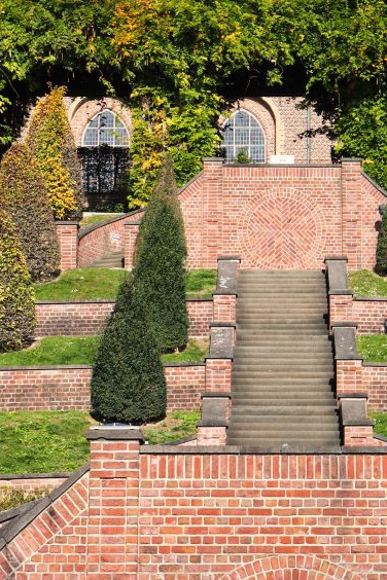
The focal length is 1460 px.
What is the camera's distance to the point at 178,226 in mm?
28314

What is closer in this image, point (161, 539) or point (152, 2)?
point (161, 539)

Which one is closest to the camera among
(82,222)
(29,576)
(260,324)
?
(29,576)

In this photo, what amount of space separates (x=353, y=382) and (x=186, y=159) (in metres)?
13.7

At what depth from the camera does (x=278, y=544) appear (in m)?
13.3

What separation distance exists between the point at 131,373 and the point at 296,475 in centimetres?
1036

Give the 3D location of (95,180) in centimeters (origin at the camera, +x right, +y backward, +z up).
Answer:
(-298, -4467, 333)

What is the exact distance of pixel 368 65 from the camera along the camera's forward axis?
3459cm

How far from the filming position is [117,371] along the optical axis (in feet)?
77.4

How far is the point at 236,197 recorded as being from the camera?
3140 cm

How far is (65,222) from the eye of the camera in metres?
31.1

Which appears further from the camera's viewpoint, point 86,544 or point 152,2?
point 152,2

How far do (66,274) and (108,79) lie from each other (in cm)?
738

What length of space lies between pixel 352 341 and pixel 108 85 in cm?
1503

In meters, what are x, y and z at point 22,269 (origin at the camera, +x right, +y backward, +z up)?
(-3.12, -26.94, 0.37)

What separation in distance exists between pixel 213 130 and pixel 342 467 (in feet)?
74.1

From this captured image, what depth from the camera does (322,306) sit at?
2562cm

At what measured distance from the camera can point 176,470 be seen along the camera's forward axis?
13.4 meters

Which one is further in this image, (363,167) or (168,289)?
(363,167)

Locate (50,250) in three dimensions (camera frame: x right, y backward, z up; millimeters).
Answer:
(-2918, -30238, 815)

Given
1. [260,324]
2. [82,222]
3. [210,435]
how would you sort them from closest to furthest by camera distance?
[210,435]
[260,324]
[82,222]

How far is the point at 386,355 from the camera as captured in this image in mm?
25601

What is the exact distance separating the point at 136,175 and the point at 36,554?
852 inches
